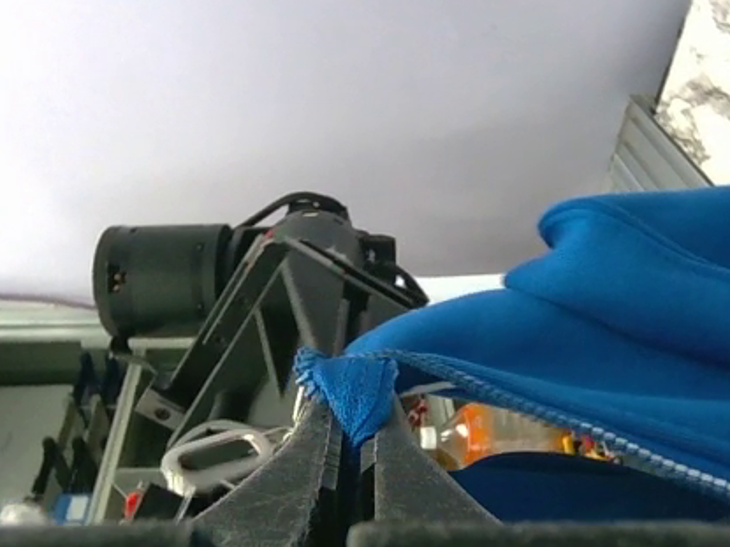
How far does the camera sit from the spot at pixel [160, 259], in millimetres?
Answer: about 324 millimetres
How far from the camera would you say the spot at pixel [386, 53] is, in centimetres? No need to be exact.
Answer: about 70 centimetres
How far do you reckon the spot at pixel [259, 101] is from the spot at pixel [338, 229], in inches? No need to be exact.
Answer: about 16 inches
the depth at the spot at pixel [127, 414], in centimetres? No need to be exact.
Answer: about 269 centimetres
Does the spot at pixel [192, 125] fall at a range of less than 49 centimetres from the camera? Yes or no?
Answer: no
